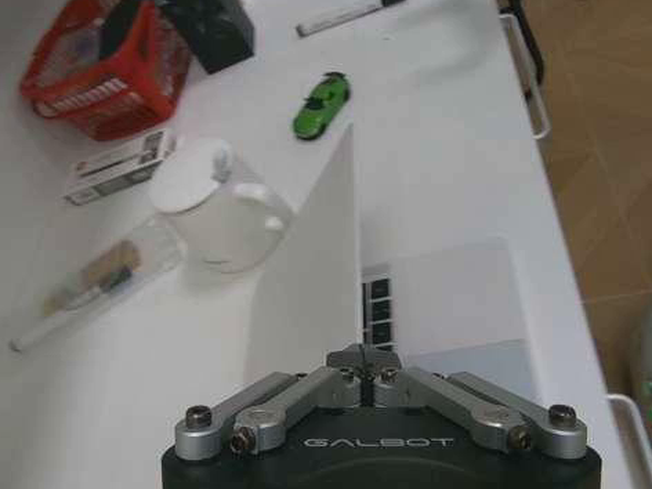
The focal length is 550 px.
**Question:** Which one is farther, camera-wise: the point at (125, 228) or the point at (580, 167)?
**Answer:** Probably the point at (580, 167).

**Question:** What is the range offset of the black pen @ (352, 13) behind the point at (66, 373) in inches?
**Answer:** Estimated 5.8 inches.

**Question:** Report the point-to-point distance between the black pen @ (352, 13) and the point at (125, 228). Give it in inches.
**Answer:** About 15.1 inches, straight-line.

**Question:** Estimate the camera's range to the point at (471, 203). Give it in inches.
**Answer:** Roughly 17.6 inches.

**Question:** The point at (152, 330): less than 30 inches from camera?
**Answer:** Yes.

**Question:** Is it the point at (2, 229) or the point at (615, 53) that's closer to the camera?
**Answer:** Pretty sure it's the point at (2, 229).

**Question:** dist the point at (580, 167) to the point at (471, 203) in inches?
**Answer:** About 41.3 inches.

